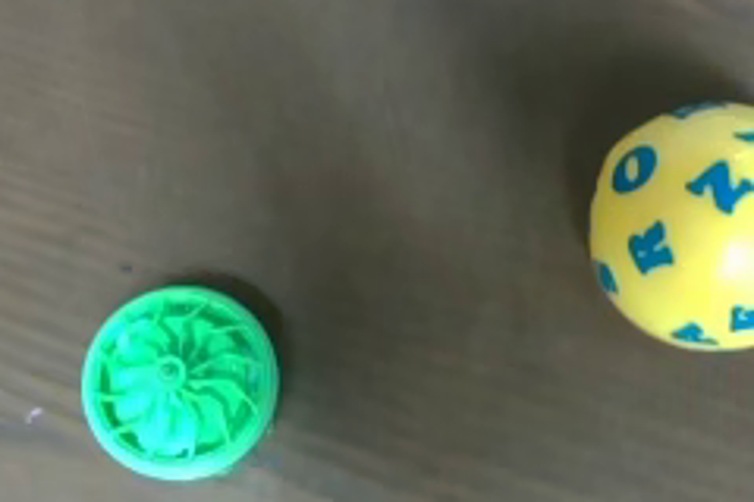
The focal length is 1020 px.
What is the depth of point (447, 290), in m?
0.302
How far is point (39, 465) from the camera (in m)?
0.289
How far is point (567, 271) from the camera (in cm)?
30.4
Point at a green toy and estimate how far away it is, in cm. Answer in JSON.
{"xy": [183, 362], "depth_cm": 26.8}
